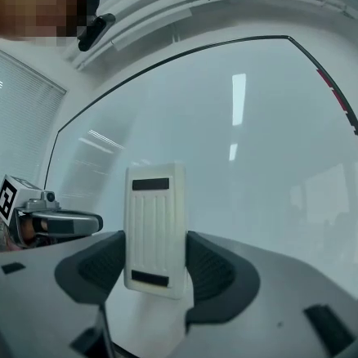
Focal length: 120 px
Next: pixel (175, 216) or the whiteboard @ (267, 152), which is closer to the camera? pixel (175, 216)
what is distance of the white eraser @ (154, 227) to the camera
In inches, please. 3.7
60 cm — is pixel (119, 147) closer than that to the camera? Yep.
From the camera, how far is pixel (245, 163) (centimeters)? 19.5
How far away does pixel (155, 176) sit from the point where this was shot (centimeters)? 9.9
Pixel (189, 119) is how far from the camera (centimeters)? 24.1
